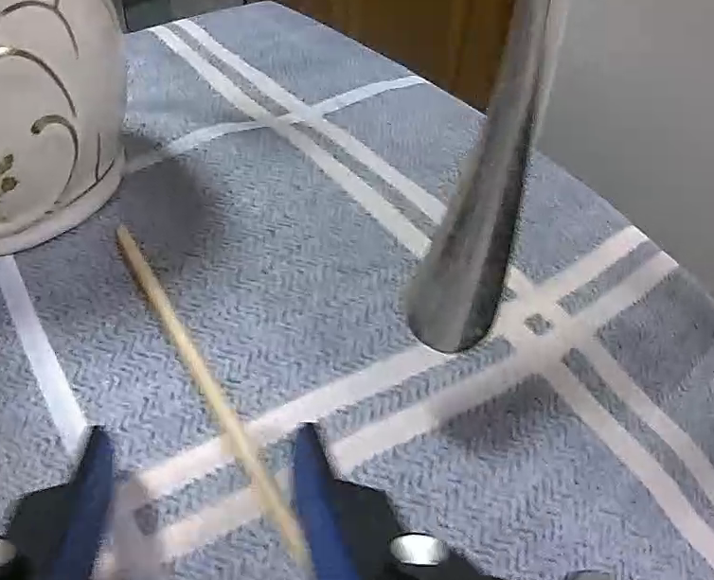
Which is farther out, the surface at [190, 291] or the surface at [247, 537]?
surface at [190, 291]
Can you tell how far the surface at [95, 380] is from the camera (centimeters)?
13.4
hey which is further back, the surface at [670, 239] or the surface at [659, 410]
surface at [670, 239]
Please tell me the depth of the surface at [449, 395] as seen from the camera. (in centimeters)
14.4
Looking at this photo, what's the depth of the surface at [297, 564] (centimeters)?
11.2
